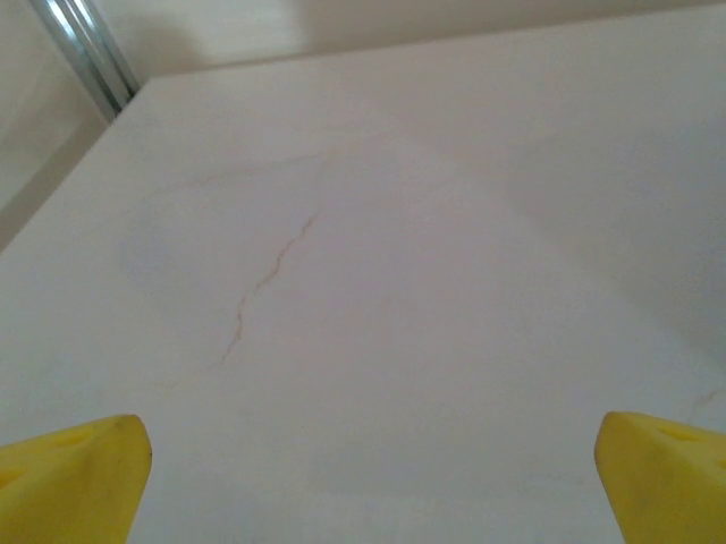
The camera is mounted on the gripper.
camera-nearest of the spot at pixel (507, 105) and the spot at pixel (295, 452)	spot at pixel (295, 452)
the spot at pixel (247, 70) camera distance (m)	0.407
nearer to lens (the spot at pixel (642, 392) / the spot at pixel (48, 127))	spot at pixel (642, 392)
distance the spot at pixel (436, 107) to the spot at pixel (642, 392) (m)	0.226
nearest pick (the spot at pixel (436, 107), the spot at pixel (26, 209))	spot at pixel (436, 107)
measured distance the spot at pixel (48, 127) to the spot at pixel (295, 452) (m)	0.389
